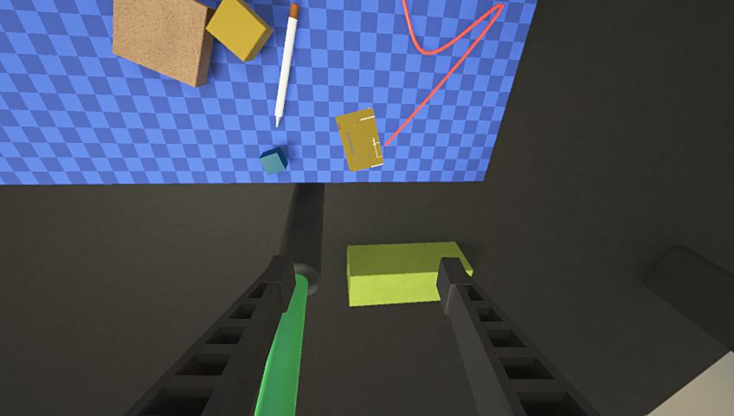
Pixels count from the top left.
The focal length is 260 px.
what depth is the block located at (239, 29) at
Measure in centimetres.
27.0 centimeters.
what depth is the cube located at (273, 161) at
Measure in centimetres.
36.1 centimeters.
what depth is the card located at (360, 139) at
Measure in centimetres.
38.5 centimeters.
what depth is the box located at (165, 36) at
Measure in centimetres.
27.5 centimeters.
